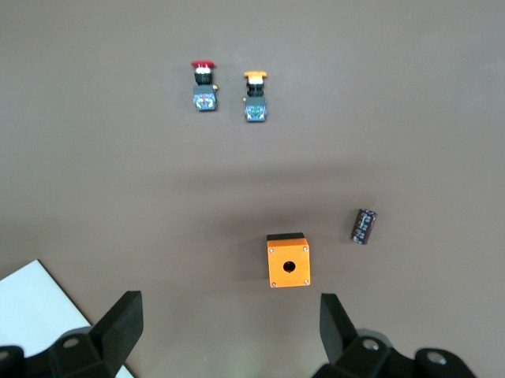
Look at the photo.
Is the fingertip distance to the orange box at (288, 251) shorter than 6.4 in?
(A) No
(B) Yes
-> (A)
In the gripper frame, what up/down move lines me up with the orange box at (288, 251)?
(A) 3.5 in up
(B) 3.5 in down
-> (B)
